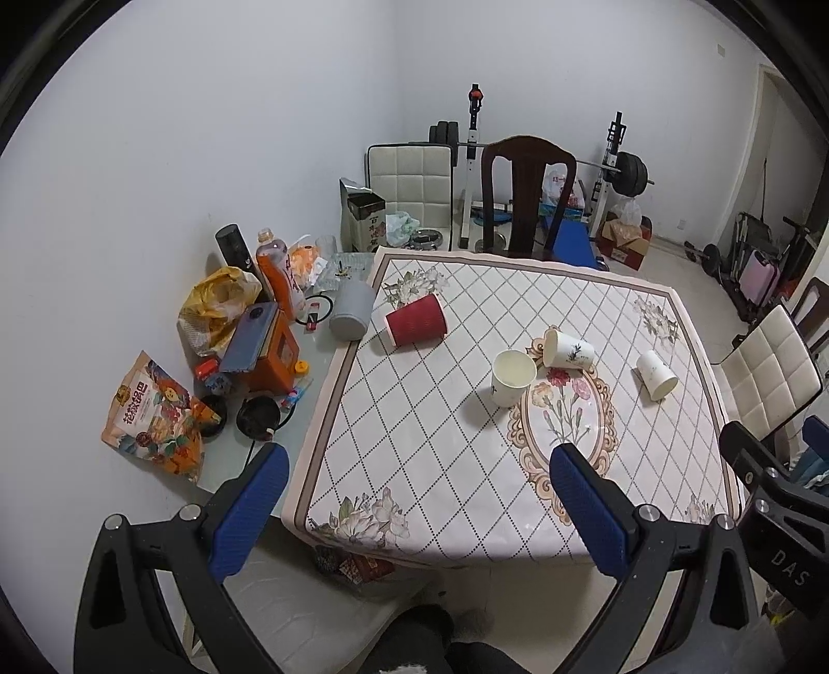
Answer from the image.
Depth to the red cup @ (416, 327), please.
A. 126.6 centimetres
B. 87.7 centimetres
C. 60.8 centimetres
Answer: C
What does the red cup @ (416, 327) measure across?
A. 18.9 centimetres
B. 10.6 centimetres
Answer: B
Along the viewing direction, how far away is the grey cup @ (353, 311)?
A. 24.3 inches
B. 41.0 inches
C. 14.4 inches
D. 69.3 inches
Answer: A
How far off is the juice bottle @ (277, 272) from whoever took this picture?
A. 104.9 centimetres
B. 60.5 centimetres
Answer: B
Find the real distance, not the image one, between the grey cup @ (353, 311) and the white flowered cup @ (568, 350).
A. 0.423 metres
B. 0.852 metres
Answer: A
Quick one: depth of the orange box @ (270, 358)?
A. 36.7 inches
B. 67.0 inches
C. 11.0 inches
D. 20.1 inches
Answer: D
